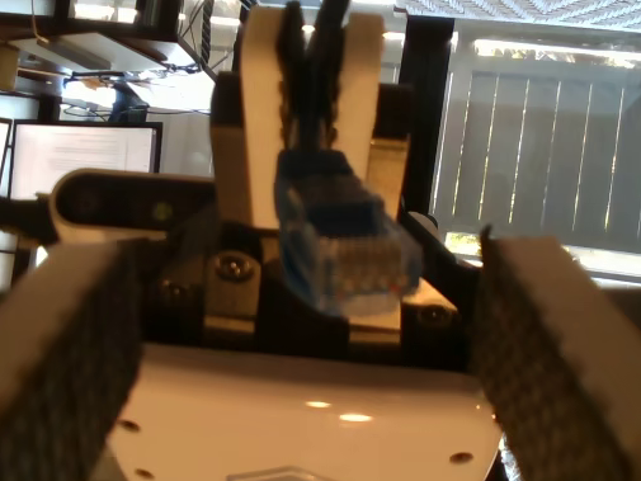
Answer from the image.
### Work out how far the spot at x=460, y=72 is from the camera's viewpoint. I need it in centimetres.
About 326.6 cm.

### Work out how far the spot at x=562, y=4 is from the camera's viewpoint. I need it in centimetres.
About 211.8 cm.

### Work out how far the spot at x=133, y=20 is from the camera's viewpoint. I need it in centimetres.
About 173.4 cm.

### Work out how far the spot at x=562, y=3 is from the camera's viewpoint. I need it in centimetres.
About 210.9 cm.

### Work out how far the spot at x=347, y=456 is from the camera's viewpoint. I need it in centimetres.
About 12.9 cm.

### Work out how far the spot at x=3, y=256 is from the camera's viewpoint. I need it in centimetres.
About 236.9 cm.

